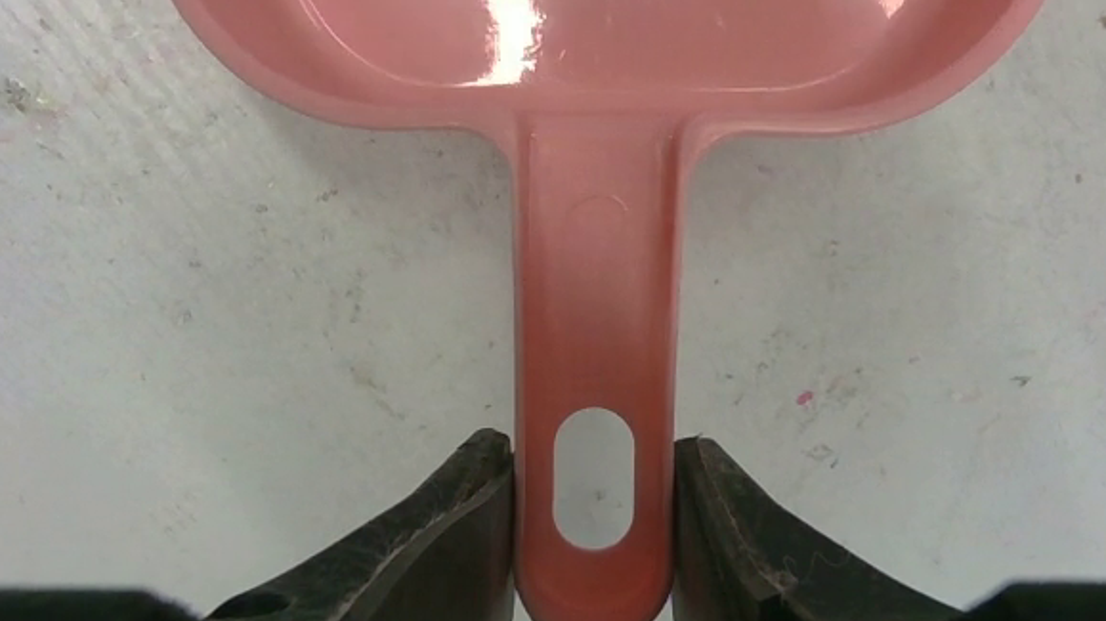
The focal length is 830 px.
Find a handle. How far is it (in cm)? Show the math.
Position in the image: (595, 167)
Endpoints: (517, 380), (674, 381)
Size in the image = √((674 - 517)² + (381 - 380)²) = 157 px
Physical size ≈ 2.4 cm
Depth = focal length × physical size / size in the image = 830 × 2.4 / 157 = 12.7 cm
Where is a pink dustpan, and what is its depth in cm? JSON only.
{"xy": [606, 23], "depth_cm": 14.9}
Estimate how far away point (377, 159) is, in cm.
19.2
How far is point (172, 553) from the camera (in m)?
0.215
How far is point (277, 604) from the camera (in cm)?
7.1
